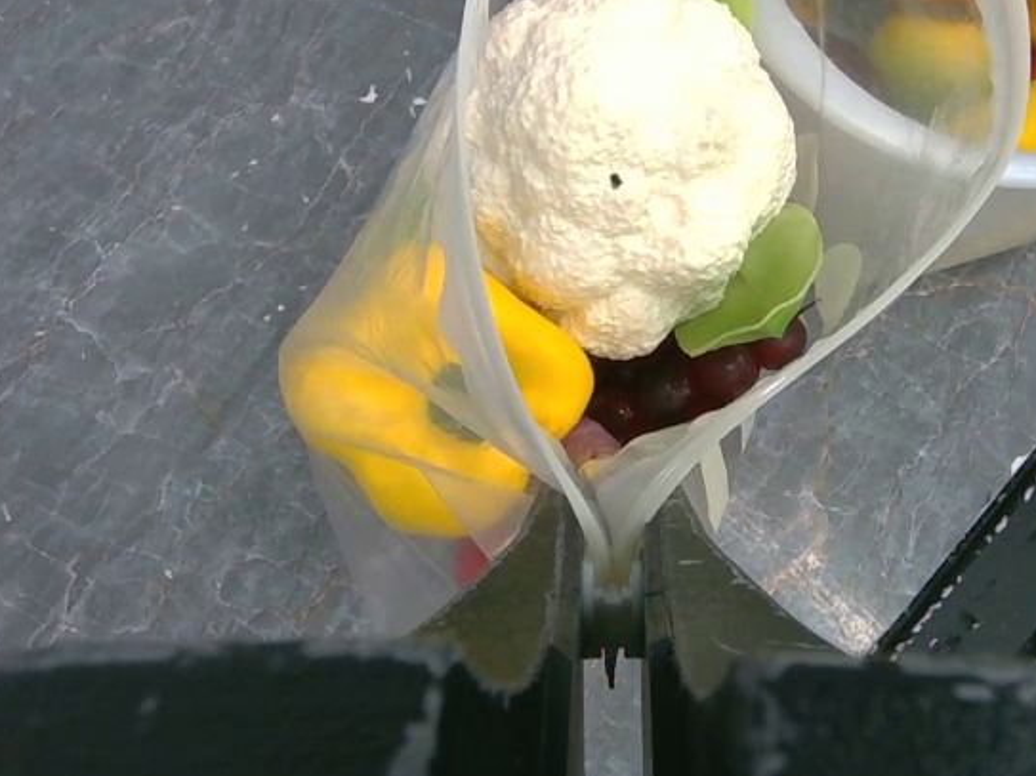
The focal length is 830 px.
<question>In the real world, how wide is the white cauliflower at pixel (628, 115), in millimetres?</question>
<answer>Around 84 millimetres.</answer>
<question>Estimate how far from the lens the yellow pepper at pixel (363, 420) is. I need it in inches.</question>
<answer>Around 7.4 inches.</answer>
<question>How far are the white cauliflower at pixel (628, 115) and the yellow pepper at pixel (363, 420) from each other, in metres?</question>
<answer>Around 0.097 metres.</answer>
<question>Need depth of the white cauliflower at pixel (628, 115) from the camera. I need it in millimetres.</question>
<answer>Around 203 millimetres.</answer>
